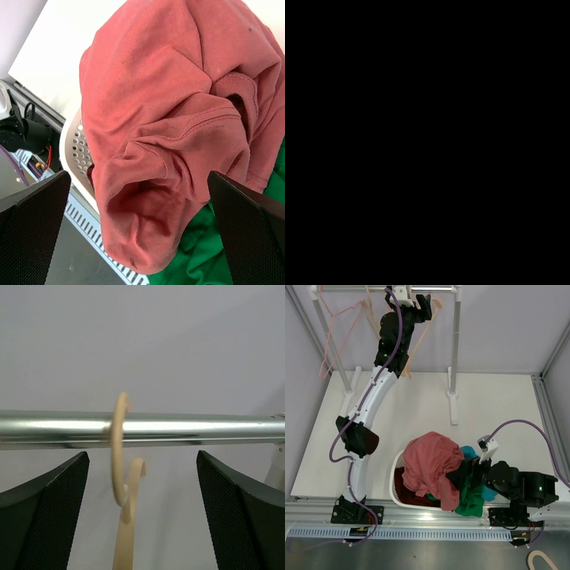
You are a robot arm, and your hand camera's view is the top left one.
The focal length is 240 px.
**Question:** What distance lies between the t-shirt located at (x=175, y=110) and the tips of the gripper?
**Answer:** around 6.5 cm

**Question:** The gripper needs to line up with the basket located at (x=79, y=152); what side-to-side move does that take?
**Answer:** left 10.0 cm

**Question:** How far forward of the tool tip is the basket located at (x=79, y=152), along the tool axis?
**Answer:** around 15.9 cm

